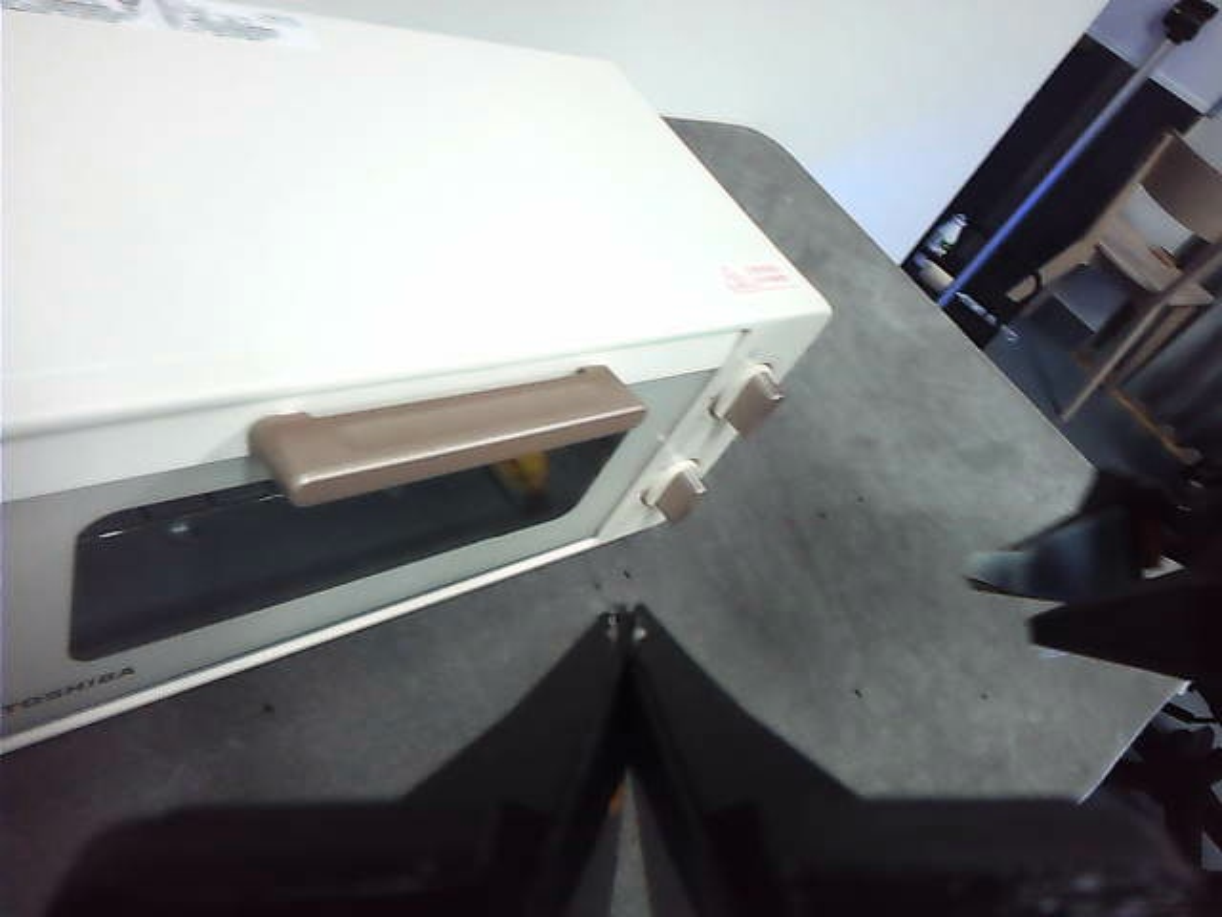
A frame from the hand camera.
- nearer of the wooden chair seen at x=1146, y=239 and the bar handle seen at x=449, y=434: bar handle
